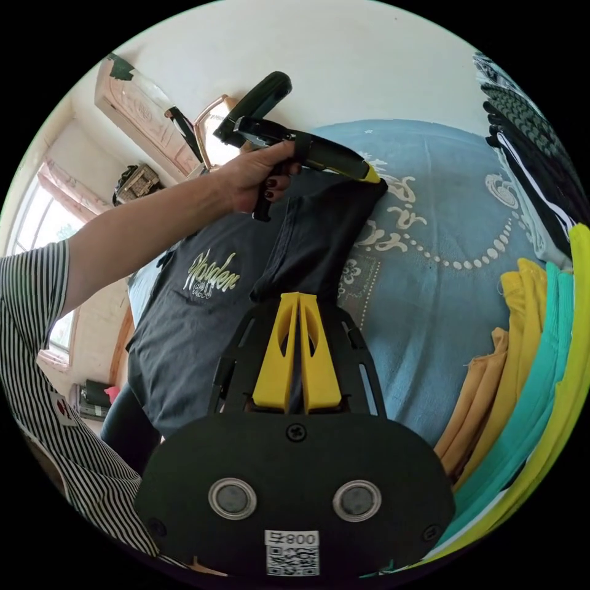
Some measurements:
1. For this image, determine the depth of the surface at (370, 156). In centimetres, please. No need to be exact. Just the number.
31
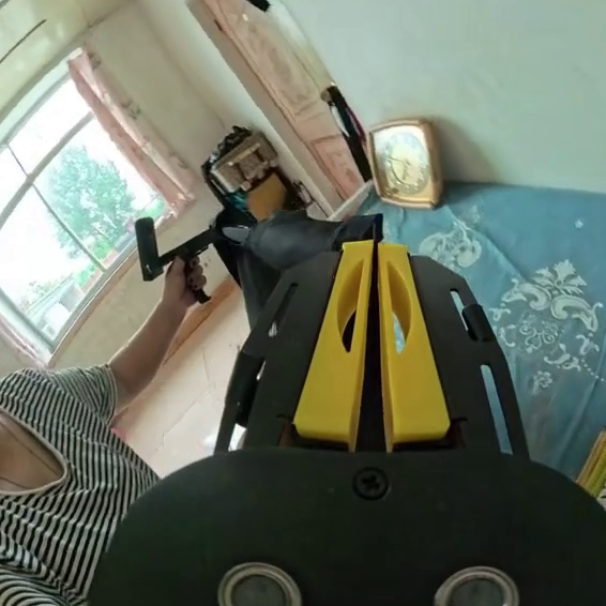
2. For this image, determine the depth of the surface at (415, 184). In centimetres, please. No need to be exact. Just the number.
124
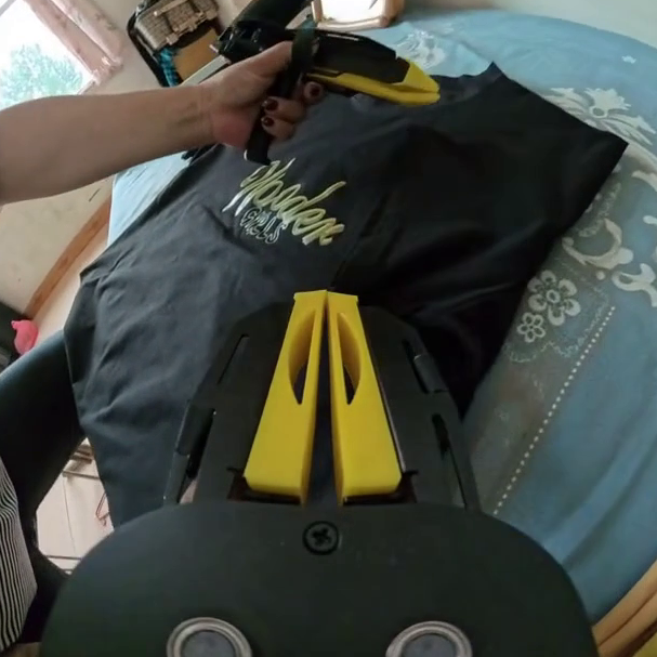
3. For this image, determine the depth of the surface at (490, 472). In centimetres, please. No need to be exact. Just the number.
16
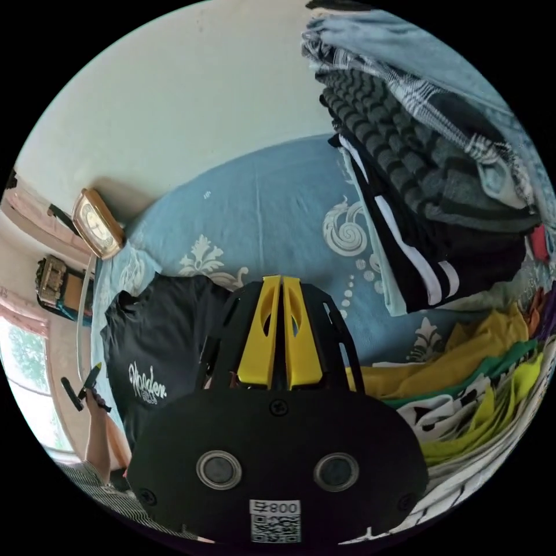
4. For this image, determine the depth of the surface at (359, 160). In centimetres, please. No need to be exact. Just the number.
22
